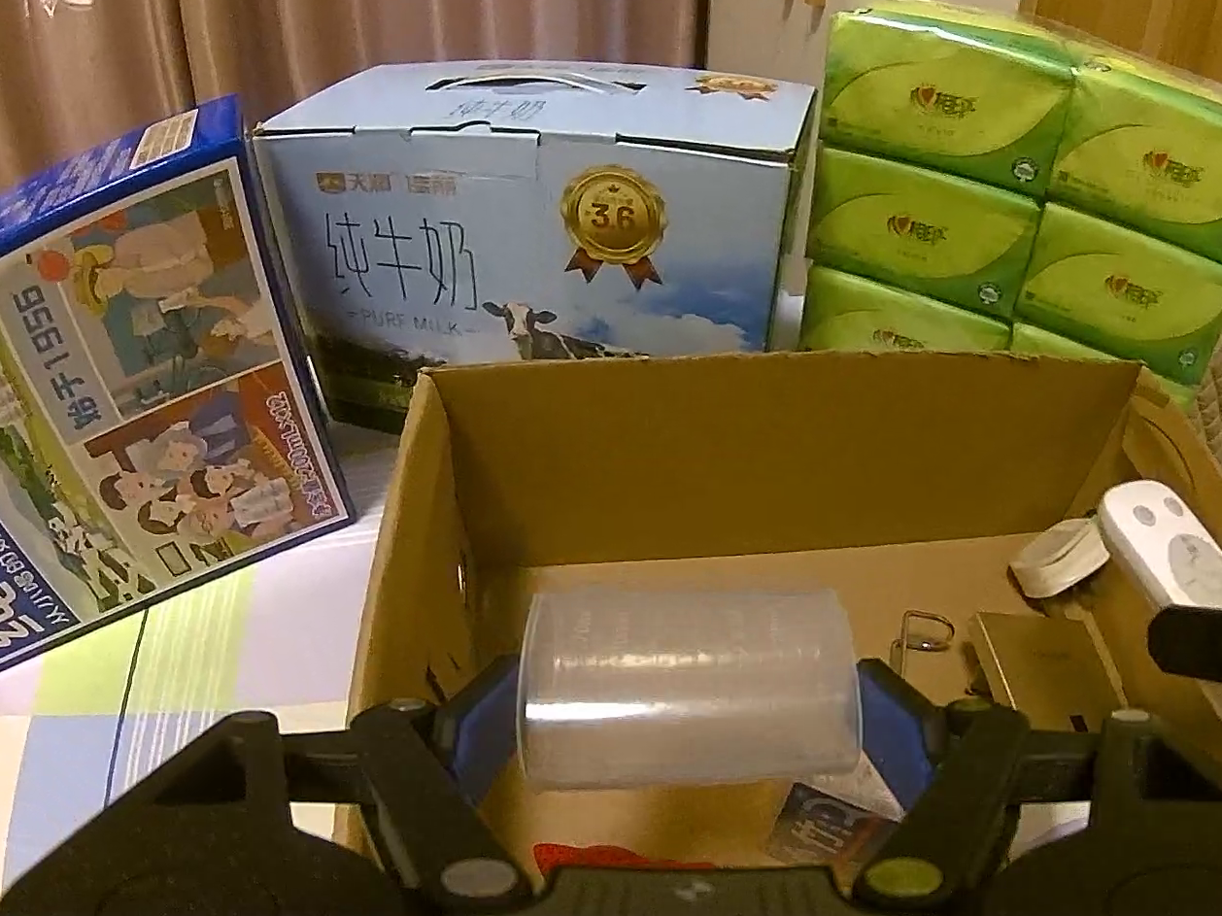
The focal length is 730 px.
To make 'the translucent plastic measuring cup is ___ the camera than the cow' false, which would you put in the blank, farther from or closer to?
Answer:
farther from
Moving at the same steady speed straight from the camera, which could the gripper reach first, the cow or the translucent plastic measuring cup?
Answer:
the translucent plastic measuring cup
